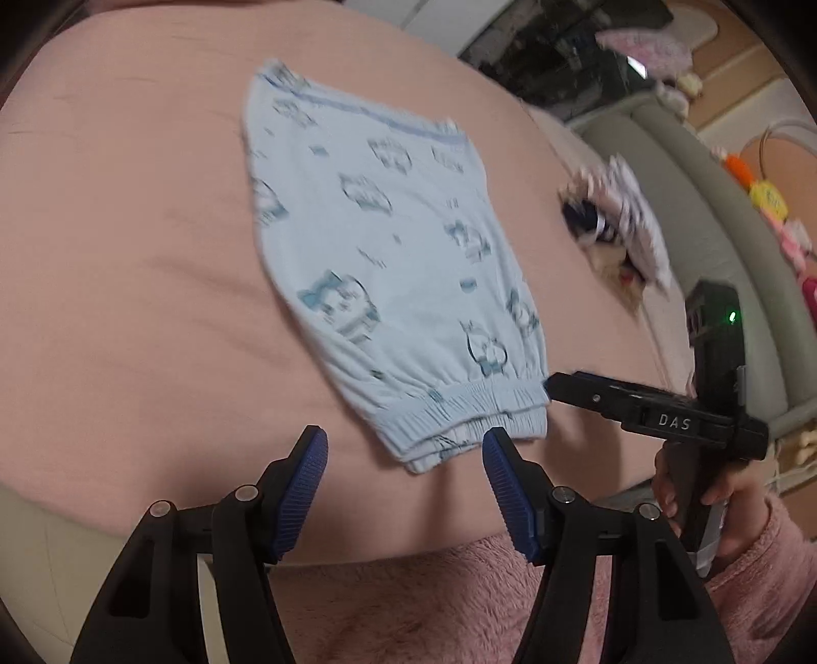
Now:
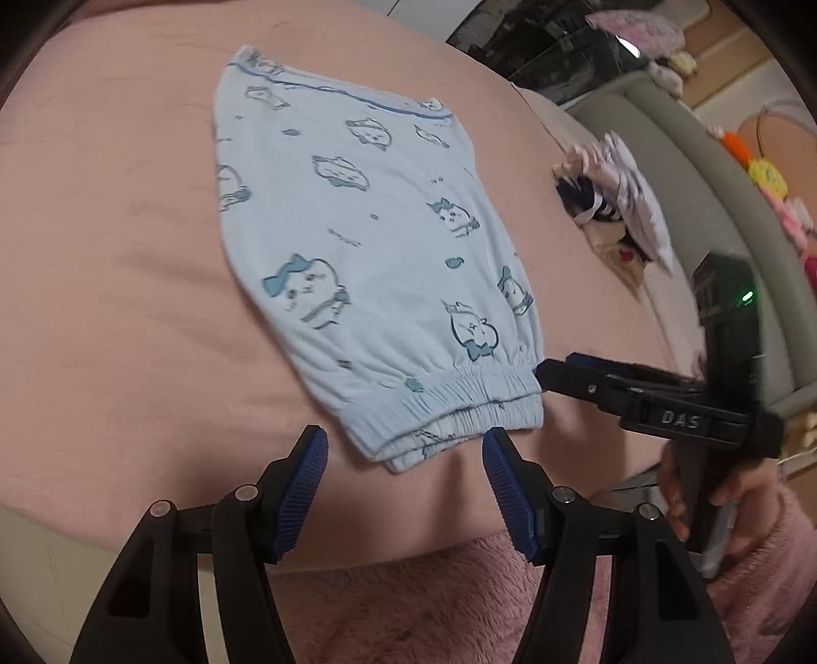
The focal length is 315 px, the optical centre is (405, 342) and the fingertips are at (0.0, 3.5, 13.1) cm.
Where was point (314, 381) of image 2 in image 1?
[350, 388]
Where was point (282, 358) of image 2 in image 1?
[316, 366]
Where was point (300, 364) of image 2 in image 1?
[337, 373]
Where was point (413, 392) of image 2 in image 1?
[435, 402]
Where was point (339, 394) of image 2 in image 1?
[373, 400]
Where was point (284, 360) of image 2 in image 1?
[318, 368]
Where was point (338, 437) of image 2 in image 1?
[365, 440]
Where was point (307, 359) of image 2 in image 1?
[343, 368]
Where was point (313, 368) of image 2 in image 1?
[349, 377]
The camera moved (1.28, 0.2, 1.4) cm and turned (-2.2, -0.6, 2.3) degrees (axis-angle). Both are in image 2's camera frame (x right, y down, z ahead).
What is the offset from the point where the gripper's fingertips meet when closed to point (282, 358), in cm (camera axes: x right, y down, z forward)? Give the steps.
In image 1: (316, 366)
Lens distortion: too large to triangulate
Depth ≈ 13.6 cm
Right of the camera ≈ -5.6 cm
Down from the camera ≈ 0.7 cm
Offset = (right, down, depth) - fingertips = (-5.6, 0.7, 13.6) - (0.0, 3.5, 13.1) = (-5.6, -2.8, 0.5) cm
Is that point where the fingertips would close? no
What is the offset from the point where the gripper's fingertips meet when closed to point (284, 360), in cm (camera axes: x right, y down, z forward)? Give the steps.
In image 1: (318, 368)
Lens distortion: too large to triangulate
Depth ≈ 13.7 cm
Right of the camera ≈ -5.6 cm
Down from the camera ≈ 0.8 cm
Offset = (right, down, depth) - fingertips = (-5.6, 0.8, 13.7) - (0.0, 3.5, 13.1) = (-5.6, -2.7, 0.6) cm
Is that point where the fingertips would close? no
